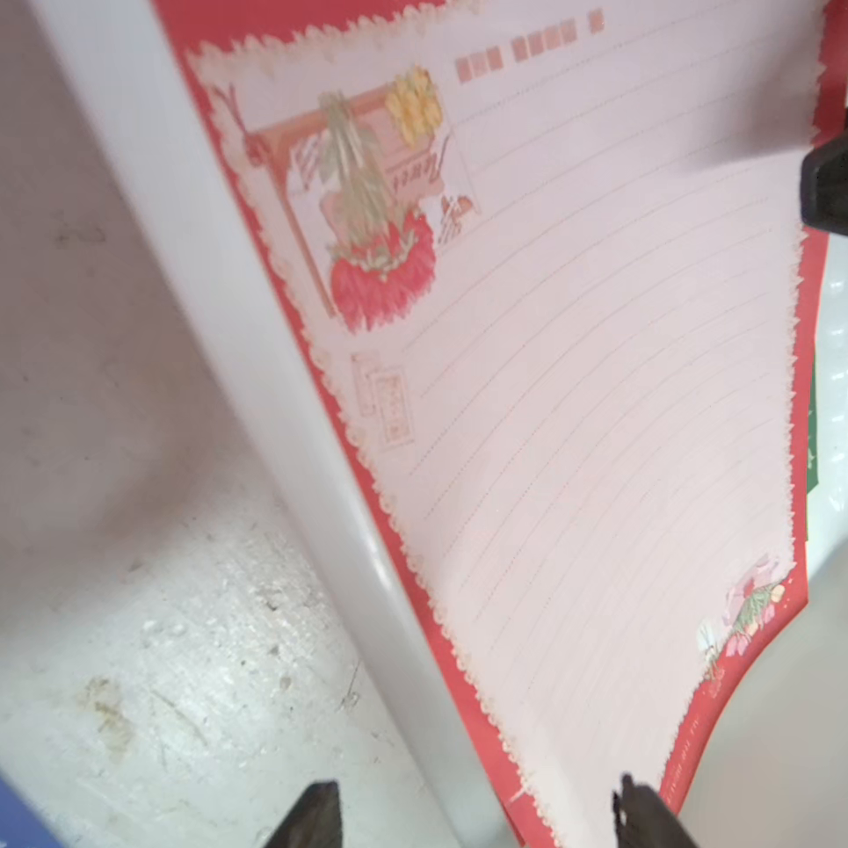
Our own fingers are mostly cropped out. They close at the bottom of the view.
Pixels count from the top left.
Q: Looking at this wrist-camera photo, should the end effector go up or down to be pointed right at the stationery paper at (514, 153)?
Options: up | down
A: up
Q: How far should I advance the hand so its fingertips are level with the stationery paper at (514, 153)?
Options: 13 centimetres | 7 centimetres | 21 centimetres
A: 7 centimetres
